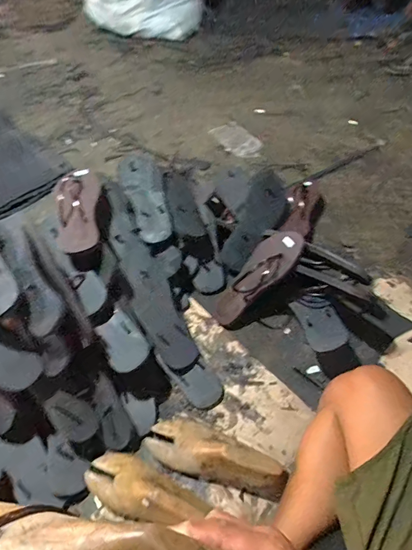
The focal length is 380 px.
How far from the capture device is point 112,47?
1.903 metres

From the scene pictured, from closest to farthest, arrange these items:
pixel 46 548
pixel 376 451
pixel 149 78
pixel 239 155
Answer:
pixel 46 548
pixel 376 451
pixel 239 155
pixel 149 78

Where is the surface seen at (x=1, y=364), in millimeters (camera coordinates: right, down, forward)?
(-324, 141, 596)

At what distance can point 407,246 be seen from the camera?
84.2 centimetres

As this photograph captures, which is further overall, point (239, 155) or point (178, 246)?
point (239, 155)

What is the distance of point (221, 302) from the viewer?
0.812m

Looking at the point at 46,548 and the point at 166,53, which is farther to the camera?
the point at 166,53

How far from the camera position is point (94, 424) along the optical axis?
2.164 feet

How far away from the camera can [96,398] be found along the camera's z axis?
2.175 feet

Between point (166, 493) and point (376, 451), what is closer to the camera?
point (376, 451)

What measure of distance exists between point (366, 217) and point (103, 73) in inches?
55.71

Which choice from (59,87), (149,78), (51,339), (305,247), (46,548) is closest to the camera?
(46,548)

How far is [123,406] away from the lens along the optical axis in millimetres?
694

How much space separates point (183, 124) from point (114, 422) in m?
1.042

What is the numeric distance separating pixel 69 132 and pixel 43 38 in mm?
1035

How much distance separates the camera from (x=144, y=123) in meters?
1.370

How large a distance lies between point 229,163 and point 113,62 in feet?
3.550

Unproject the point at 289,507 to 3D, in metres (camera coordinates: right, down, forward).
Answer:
(0.114, 0.315, 0.512)

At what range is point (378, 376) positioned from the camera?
539 mm

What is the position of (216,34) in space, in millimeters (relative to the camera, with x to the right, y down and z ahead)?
(49, -1175, 1840)

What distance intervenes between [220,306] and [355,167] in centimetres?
55.7

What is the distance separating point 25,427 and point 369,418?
0.539 m

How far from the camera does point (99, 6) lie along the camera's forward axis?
1.844 m
